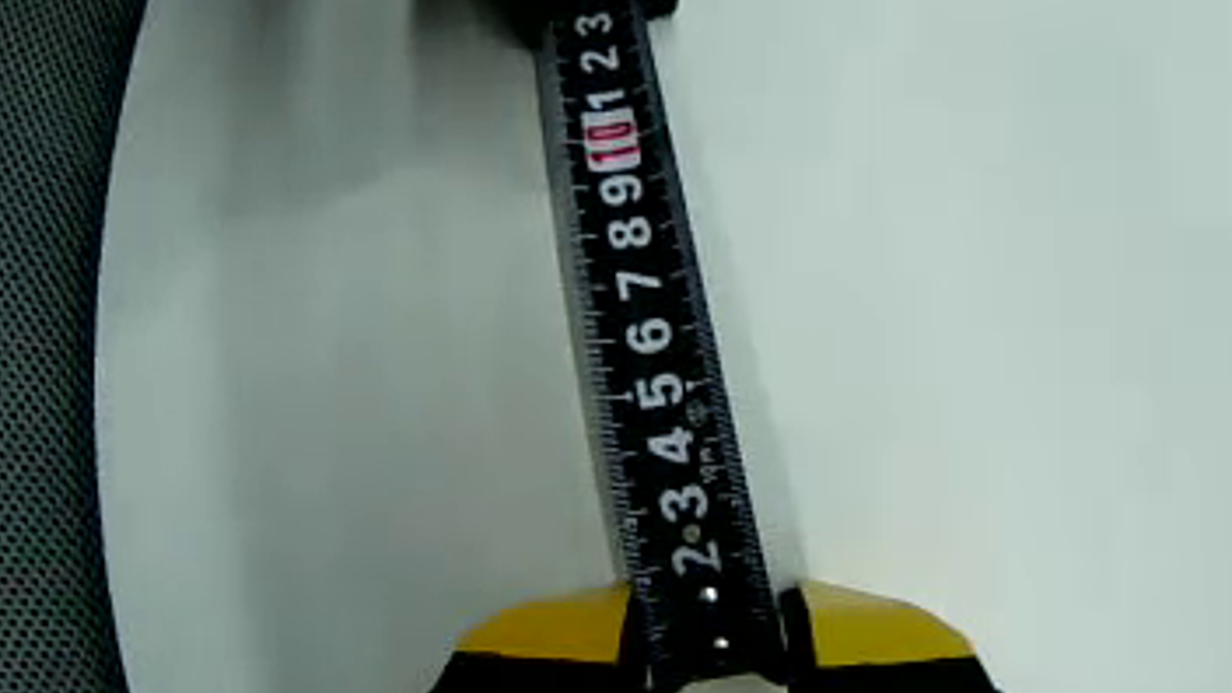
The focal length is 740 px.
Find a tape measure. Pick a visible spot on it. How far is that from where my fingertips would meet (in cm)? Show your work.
Where the fingertips would meet: at (717, 580), depth ~ 12.5 cm
Tape measure: at (663, 435), depth ~ 12.2 cm
Forward = object depth - fingertip depth = 12.2 - 12.5 = -0.3 cm
Right of the fingertips ~ -0.9 cm
Down from the fingertips ~ -2.9 cm
Straight-line distance = sqrt(forward**2 + right**2 + down**2) = sqrt((-0.3)**2 + (-0.9)**2 + (-2.9)**2) = 3.1 cm
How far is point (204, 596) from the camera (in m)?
0.130
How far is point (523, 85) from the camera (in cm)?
16.5
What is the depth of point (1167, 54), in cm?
15.5
